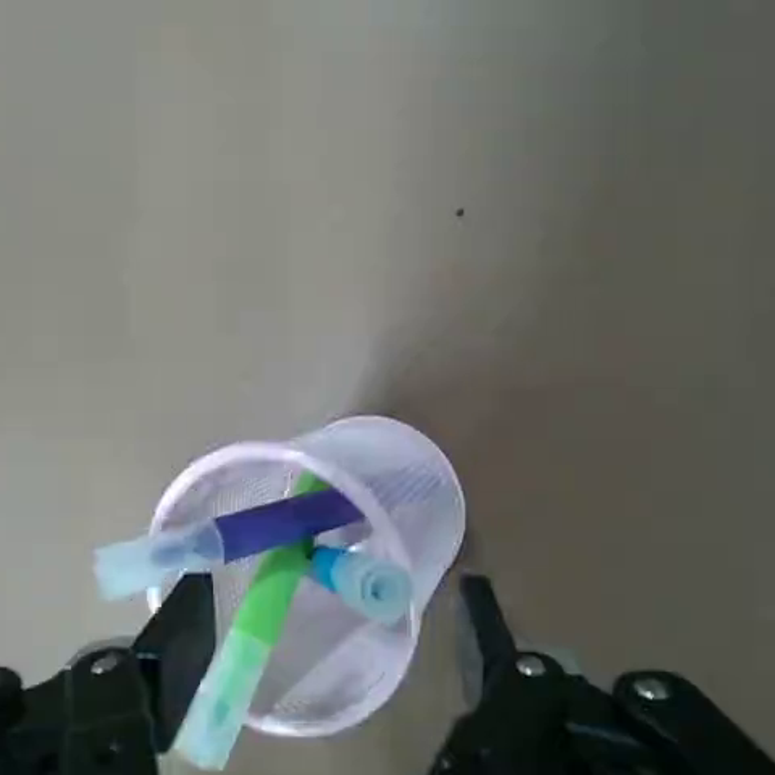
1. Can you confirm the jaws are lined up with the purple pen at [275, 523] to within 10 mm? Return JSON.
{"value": false}
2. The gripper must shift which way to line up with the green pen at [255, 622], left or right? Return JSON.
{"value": "left"}
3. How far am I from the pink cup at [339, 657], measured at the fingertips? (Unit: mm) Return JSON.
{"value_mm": 63}
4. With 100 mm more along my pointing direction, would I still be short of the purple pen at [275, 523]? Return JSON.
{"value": false}
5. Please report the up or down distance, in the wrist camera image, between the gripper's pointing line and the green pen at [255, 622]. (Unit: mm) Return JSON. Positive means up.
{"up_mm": -26}
